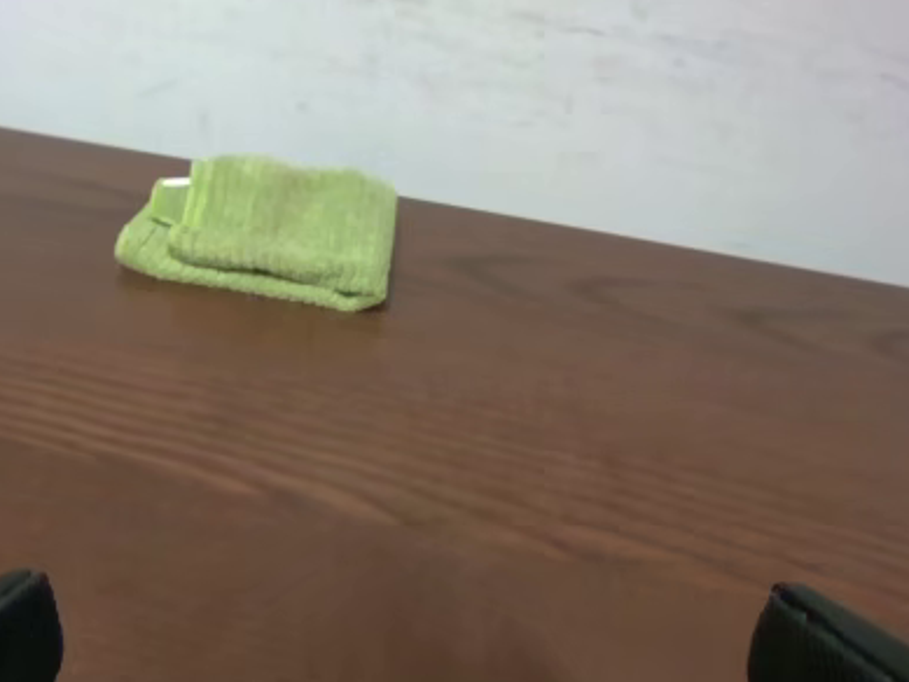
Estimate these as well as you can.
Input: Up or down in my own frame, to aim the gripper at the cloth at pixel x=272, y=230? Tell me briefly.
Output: The gripper should go down.
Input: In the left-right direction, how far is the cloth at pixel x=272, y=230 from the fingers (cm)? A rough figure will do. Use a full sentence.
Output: The side-to-side move that centers the gripper on the cloth is 8 cm to the left.
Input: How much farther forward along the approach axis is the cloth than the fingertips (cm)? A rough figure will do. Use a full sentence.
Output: Along the tool axis, the cloth sits beyond the tool tip by 40 cm.
